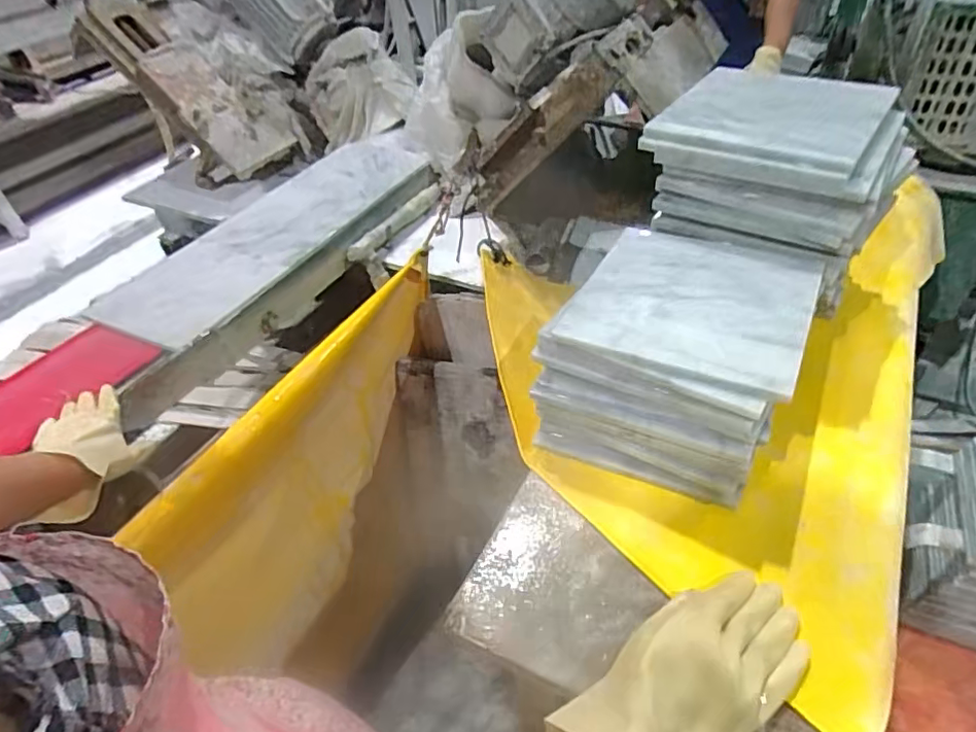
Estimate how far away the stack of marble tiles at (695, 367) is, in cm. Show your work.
Opposite edges: (543, 325), (793, 393)
Real size ≈ 26.1 cm
Size in pixels = √((793 - 543)² + (393 - 325)²) = 259 px
Focal length ≈ 580 px
Depth = focal length × real size / size in pixels = 580 × 26.1 / 259 = 58.4 cm
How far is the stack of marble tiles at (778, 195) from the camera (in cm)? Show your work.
Opposite edges: (668, 105), (885, 213)
Real size ≈ 26.5 cm
Size in pixels = √((885 - 668)² + (213 - 105)²) = 242 px
Depth = focal length × real size / size in pixels = 580 × 26.5 / 242 = 63.5 cm
